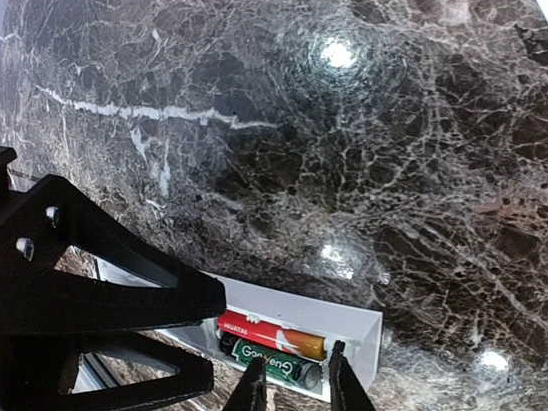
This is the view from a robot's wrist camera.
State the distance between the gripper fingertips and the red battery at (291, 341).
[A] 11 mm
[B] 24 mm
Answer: [A] 11 mm
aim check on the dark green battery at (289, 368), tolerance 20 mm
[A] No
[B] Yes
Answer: [B] Yes
